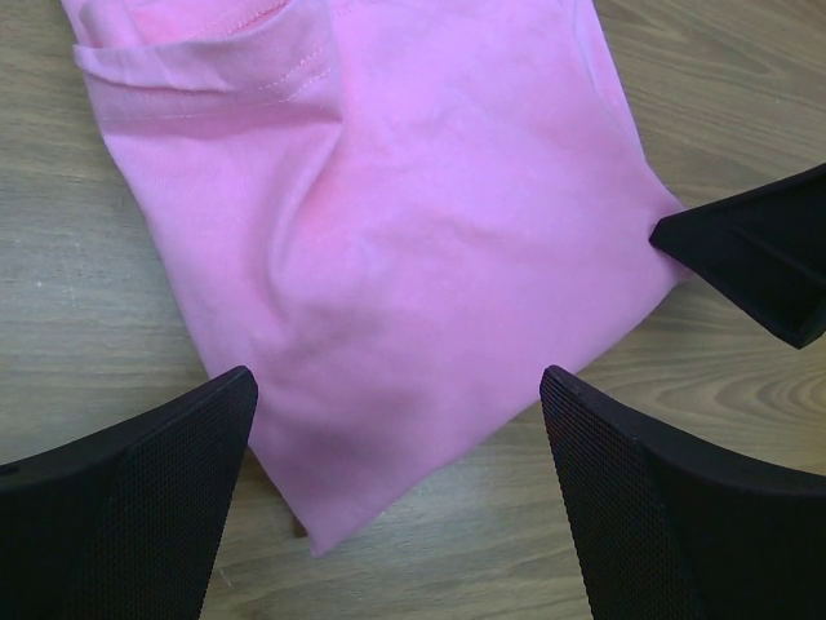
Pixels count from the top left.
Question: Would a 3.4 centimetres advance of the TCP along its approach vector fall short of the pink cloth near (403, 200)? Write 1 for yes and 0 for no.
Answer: 1

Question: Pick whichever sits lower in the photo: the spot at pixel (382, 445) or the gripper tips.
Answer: the spot at pixel (382, 445)

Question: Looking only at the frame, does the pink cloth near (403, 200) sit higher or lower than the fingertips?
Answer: higher

